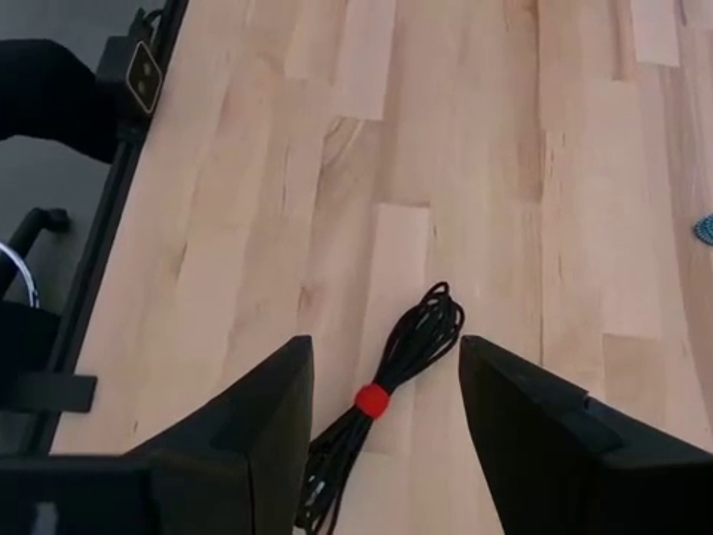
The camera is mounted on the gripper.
Operator: Depth of the surface at <92, 418> from the viewer? A rough figure will do.
Robot: 32 cm.
Operator: Please tell me the depth of the surface at <208, 208> as seen from the camera. A rough figure will do.
Robot: 38 cm.
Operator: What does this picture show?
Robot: It shows a bundled black cord held by a red band on a light wooden surface, with dark gripper fingers reaching in from the bottom.
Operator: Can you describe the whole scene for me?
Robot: A pale wooden tabletop fills most of the view, with a bundle of black cord tied by a red band lying between two black gripper fingers. A small teal object sits at the right edge. Along the left side are the table's dark edge, some black equipment and a grey floor.
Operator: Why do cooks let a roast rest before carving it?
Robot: Resting helps the meat hold on to its juices when it's sliced.
Operator: Does the camera see the surface at <648, 259> at a greater distance than the point at <386, 378>? Yes or no?
Robot: Yes.
Operator: For this image, determine the depth of the surface at <195, 83>. A rough figure will do.
Robot: 42 cm.
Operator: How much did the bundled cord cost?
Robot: The photo can't tell me that.
